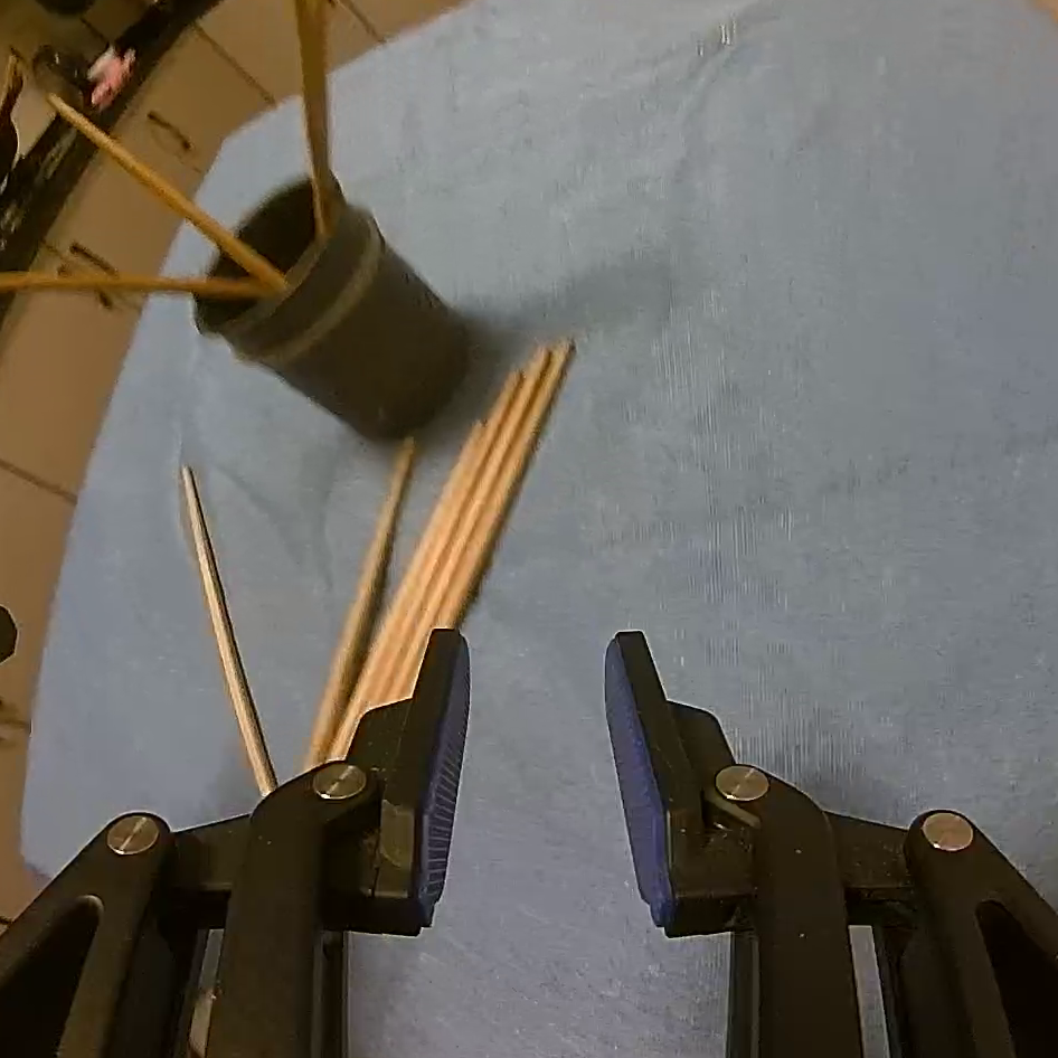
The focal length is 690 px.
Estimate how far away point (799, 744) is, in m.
0.181
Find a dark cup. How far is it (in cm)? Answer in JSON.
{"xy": [360, 332], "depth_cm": 25.5}
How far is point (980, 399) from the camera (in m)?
0.193
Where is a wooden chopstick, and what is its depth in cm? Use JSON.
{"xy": [217, 232], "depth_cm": 25.9}
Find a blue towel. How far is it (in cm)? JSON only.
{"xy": [900, 312], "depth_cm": 21.8}
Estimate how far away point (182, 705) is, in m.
0.311
